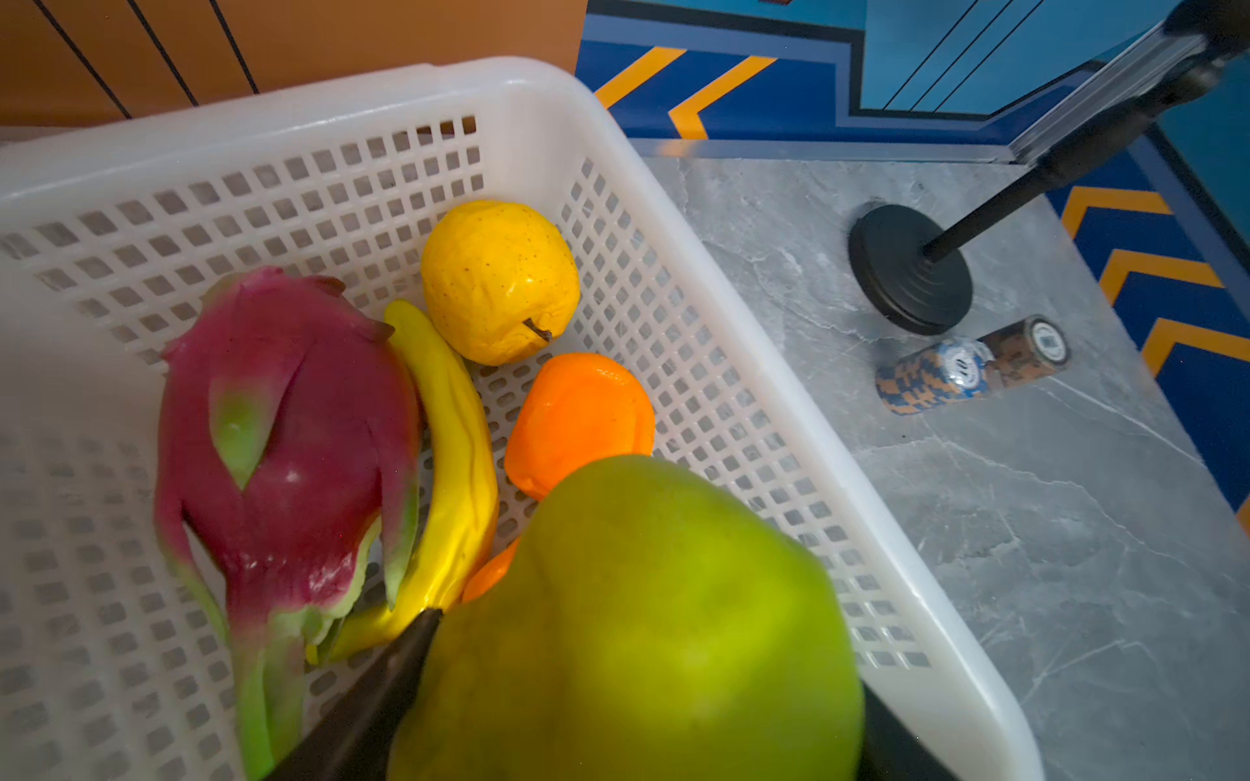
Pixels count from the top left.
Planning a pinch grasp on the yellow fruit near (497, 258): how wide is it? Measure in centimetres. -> That'd be about 7.0 centimetres.
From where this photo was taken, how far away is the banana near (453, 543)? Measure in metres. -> Roughly 0.187 metres.
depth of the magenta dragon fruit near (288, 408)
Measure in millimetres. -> Depth: 150 millimetres.
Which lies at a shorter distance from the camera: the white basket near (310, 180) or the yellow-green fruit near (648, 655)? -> The yellow-green fruit is nearer the lens.
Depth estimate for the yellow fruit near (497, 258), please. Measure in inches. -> Close to 7.5 inches.
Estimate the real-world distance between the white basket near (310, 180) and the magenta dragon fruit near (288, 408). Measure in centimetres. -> Around 8.8 centimetres, point to point.
